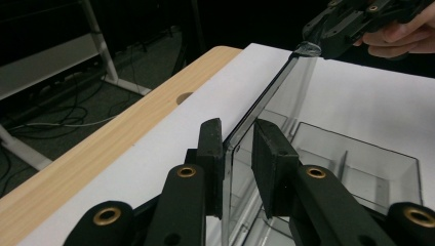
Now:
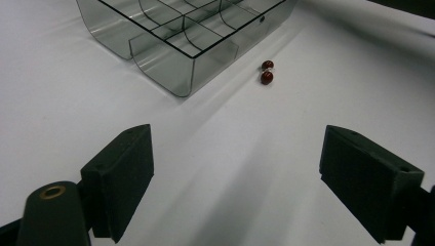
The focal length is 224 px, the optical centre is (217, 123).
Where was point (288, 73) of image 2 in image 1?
out of view
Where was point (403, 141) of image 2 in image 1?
out of view
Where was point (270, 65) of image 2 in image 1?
out of view
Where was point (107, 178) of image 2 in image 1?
on the gripper
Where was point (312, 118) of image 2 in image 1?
out of view
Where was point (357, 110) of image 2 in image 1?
out of view
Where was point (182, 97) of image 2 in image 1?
out of view
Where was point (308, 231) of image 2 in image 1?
out of view
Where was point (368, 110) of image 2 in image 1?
out of view
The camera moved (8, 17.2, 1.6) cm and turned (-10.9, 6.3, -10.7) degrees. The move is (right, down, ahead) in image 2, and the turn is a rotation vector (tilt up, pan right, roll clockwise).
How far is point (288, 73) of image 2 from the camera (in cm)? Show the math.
Same point in image 1: out of view, so can't triangulate
Estimated depth ≈ 22.2 cm
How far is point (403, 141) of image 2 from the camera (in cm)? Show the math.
Same point in image 1: out of view, so can't triangulate
Estimated depth ≈ 19.4 cm
